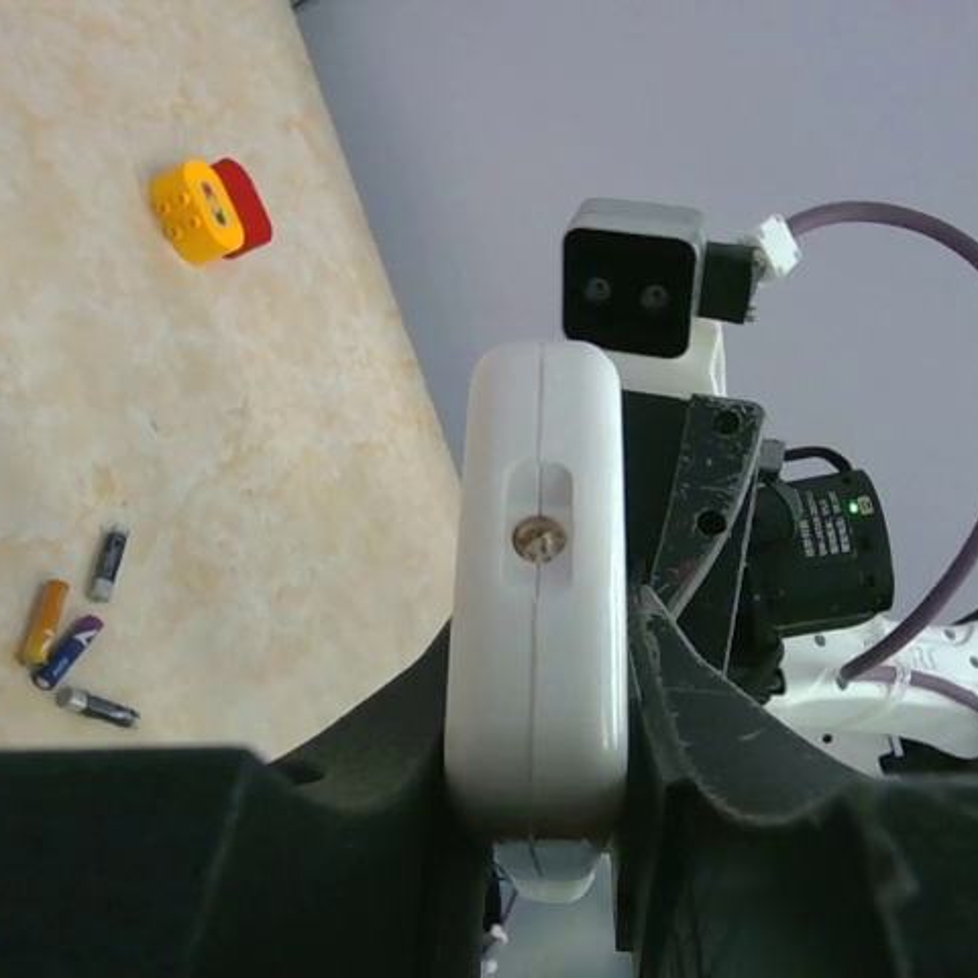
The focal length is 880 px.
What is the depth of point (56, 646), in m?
0.424
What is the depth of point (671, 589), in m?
0.221
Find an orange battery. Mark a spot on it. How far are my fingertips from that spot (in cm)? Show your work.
Where the fingertips would meet: at (562, 604), depth ≈ 14.9 cm
Orange battery: at (47, 620), depth ≈ 41.8 cm
Forward = object depth - fingertip depth = 41.8 - 14.9 = 26.9 cm
Right of the fingertips ≈ -24.6 cm
Down from the fingertips ≈ 4.3 cm
Distance = √(forward² + right² + down²) = √(26.9² + (-24.6)² + 4.3²) = 36.7 cm
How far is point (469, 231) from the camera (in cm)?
89.7
